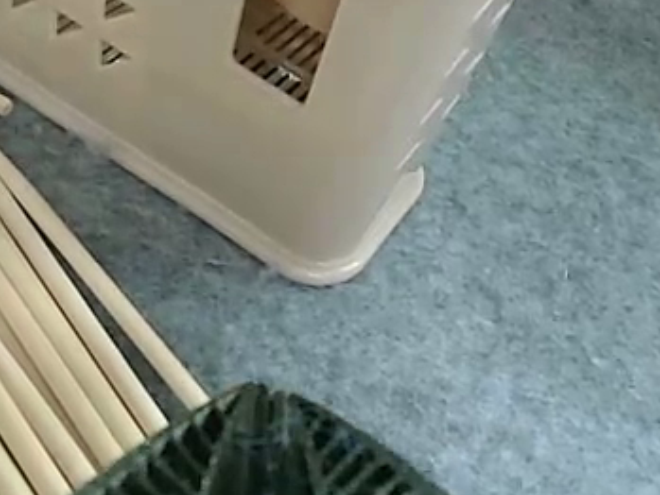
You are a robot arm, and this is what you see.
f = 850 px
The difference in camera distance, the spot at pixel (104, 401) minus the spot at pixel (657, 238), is -10.0 cm.
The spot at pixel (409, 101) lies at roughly 19.3 cm from the camera.
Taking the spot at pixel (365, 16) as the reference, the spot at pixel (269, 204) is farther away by 5.4 cm.
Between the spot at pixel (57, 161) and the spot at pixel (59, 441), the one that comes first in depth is the spot at pixel (59, 441).
